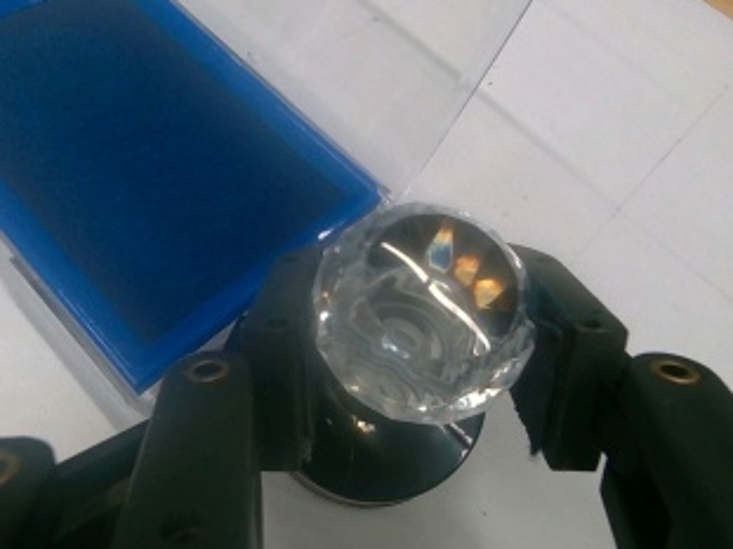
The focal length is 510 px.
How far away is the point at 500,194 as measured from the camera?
0.176 meters

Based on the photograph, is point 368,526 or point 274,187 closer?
point 368,526

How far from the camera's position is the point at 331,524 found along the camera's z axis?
122mm

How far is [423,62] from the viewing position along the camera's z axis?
0.656 ft

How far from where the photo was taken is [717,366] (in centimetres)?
16.0

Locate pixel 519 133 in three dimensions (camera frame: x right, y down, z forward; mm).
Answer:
(57, -53, 191)

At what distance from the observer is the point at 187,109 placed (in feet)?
0.500

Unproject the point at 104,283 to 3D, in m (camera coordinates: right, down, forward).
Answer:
(-0.063, 0.002, 0.124)

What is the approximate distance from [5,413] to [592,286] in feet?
0.549

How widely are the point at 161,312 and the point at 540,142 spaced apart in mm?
145

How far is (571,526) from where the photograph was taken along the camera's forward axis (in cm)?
13.1

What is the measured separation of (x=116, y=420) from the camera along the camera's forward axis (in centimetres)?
12.4

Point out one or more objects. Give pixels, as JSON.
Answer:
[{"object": "faceted clear knob", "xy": [420, 312]}]

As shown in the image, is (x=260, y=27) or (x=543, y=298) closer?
(x=543, y=298)

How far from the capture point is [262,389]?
7.7 cm

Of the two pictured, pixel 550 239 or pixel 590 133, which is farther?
pixel 590 133

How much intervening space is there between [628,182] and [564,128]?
0.103ft

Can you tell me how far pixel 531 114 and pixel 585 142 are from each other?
2.3cm
